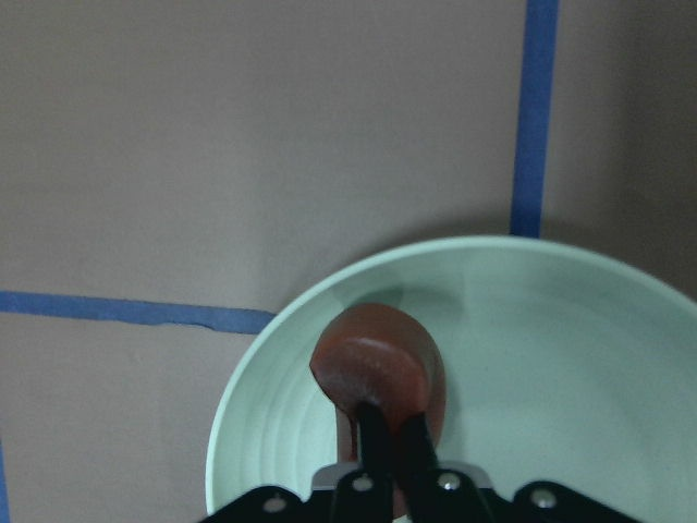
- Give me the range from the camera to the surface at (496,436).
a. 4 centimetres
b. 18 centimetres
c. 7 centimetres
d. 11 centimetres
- b.
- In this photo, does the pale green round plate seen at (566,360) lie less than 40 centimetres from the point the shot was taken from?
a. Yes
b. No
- a.
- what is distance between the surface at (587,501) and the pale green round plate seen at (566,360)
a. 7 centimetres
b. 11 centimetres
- a.
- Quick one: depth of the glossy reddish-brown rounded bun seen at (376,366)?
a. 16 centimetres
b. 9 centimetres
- a.
